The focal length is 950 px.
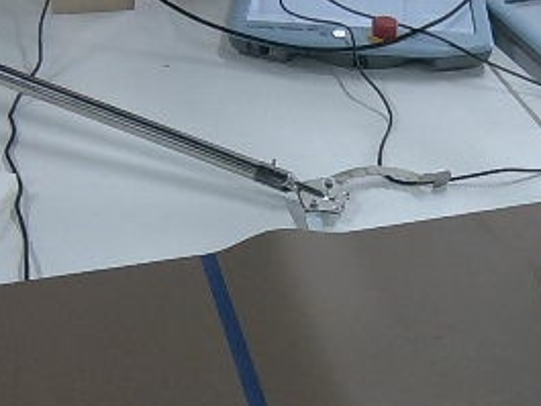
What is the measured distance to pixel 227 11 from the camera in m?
1.180

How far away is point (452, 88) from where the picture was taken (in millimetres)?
1041

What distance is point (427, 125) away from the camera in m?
0.977

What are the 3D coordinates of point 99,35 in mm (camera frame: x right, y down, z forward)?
(-188, -185, 1118)

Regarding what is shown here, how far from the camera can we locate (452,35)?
107.9 cm

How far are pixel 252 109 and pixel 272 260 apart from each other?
1.278 ft

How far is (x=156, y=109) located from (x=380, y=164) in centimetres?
23.7

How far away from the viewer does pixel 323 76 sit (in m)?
1.056

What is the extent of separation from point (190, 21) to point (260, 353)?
2.205 feet

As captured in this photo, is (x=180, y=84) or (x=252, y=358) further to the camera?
(x=180, y=84)

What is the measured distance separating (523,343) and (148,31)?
692 mm

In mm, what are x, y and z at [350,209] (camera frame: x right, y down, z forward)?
(72, 5, 859)

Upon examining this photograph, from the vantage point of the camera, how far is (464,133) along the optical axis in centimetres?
96.7

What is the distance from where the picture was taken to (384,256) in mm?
638

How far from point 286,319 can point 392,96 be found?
19.22 inches

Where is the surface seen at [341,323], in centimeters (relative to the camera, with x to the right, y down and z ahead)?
(4.4, 7.4, 58.5)

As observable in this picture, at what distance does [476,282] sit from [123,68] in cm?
56.6

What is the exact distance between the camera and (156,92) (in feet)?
3.342

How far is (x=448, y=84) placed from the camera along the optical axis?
41.32 inches
